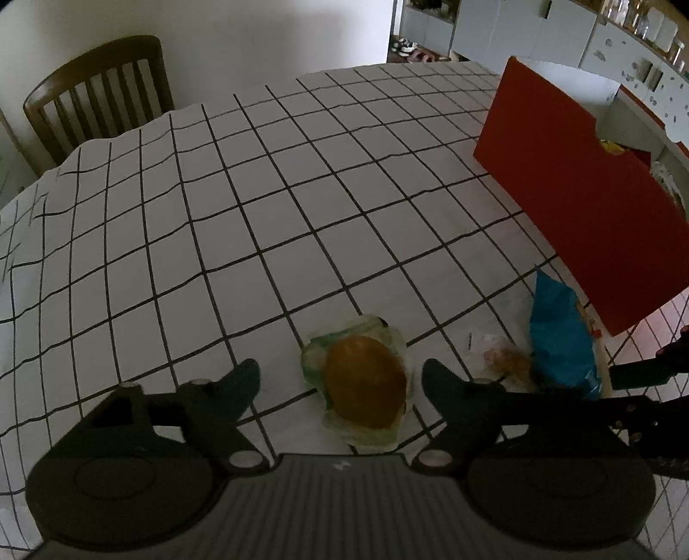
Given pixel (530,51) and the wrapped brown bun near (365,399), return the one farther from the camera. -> Pixel (530,51).
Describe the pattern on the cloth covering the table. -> Dark grid lines on white
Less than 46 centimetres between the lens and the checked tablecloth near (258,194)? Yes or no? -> Yes.
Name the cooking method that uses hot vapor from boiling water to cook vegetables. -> Steaming
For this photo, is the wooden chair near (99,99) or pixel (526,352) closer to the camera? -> Pixel (526,352).
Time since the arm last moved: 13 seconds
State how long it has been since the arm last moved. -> It has been 13 seconds since the arm last moved.
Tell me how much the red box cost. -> Can't tell from the photo
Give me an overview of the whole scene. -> A black gripper reaches over a table with a round brown item in a clear wrapper between its fingers. A blue packet and an open red box sit to the right. Behind the table are a wooden chair, a pale wall and white cabinets.
